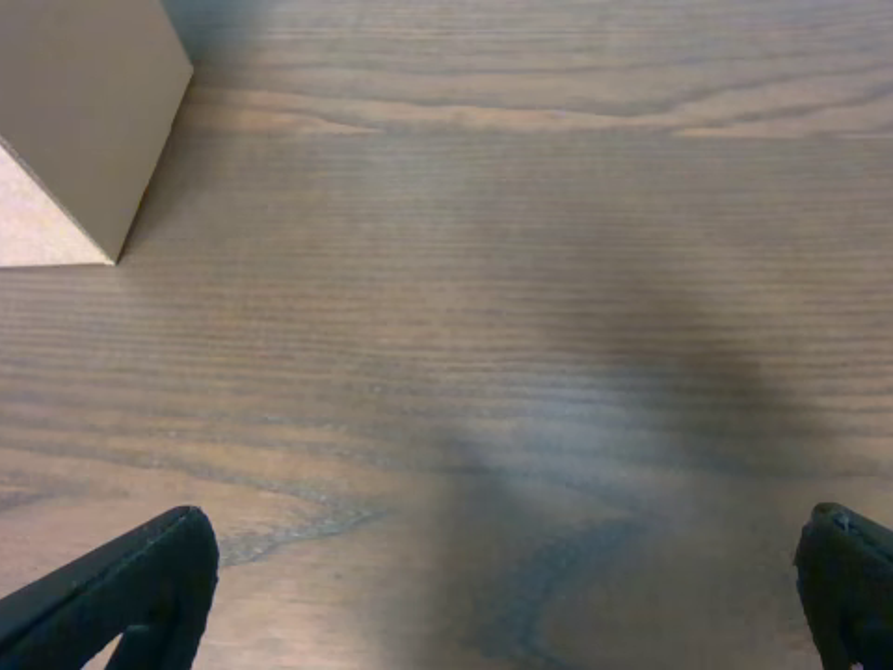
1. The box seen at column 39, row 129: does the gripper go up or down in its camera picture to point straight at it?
Up.
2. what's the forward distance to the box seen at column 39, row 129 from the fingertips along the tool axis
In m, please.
0.147 m.
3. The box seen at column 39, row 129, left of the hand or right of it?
Left.
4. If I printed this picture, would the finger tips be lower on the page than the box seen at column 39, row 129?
Yes.
